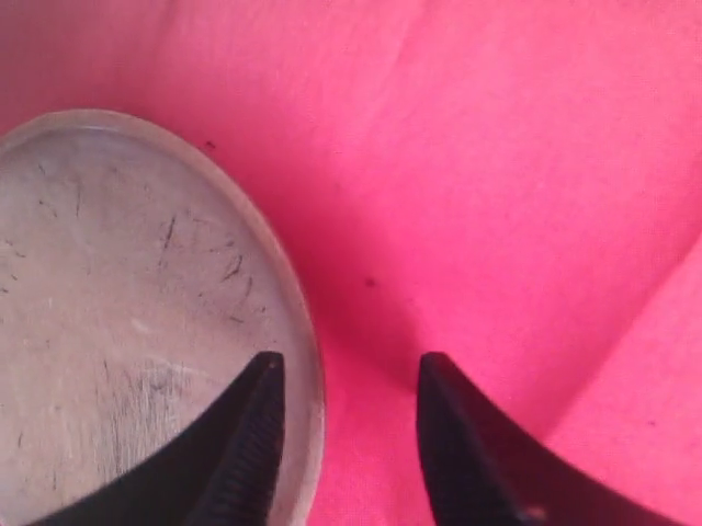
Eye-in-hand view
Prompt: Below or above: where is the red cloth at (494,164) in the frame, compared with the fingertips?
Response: The red cloth at (494,164) appears above the fingertips in the frame.

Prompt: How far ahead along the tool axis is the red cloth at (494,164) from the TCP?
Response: That'd be 1.8 centimeters.

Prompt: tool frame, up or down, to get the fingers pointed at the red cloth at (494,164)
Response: Go up.

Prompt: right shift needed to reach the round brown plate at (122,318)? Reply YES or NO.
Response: NO

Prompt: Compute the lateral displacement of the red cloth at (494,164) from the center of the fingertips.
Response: Best guess: 3.1 centimeters right.

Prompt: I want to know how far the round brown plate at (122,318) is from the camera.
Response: That's 16.0 centimeters.

